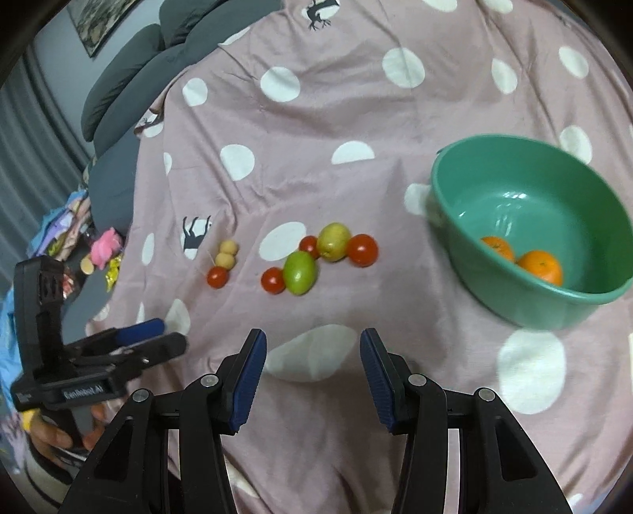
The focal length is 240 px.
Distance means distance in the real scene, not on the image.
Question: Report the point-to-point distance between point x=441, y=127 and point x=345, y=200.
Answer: 0.214 metres

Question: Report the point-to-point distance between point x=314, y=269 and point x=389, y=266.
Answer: 0.074 metres

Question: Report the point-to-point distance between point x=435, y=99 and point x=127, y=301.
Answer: 0.666 metres

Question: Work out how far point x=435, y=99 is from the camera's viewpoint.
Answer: 0.284 metres

